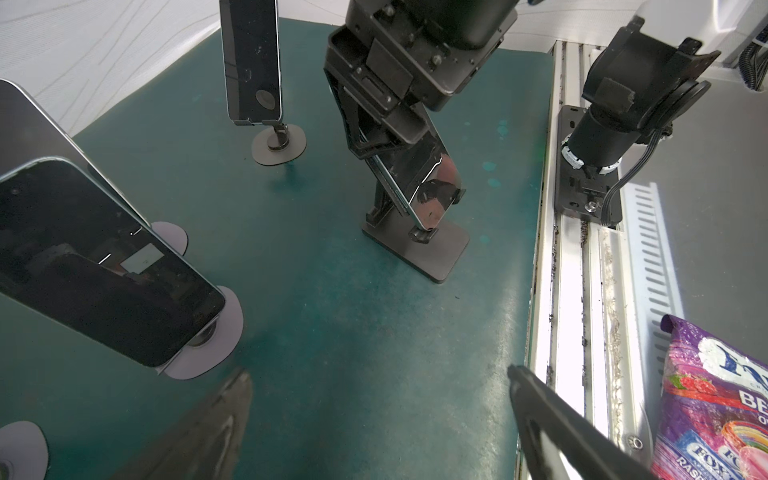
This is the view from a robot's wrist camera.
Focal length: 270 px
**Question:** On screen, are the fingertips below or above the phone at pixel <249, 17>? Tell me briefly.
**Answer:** In the photo, the fingertips are below the phone at pixel <249, 17>.

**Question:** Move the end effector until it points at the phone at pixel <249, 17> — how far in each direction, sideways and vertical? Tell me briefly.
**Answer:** Move 158 mm to the left and 157 mm up.

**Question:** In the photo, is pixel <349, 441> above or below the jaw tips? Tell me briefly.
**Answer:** In the photo, pixel <349, 441> is below the jaw tips.

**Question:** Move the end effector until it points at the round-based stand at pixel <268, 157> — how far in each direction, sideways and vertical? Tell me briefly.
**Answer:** Move 163 mm to the left and 1 mm up.

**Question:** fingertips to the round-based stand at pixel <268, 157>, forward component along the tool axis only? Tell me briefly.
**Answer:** Approximately 334 mm.

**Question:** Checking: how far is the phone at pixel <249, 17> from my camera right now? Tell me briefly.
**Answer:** The phone at pixel <249, 17> sits about 325 mm away.

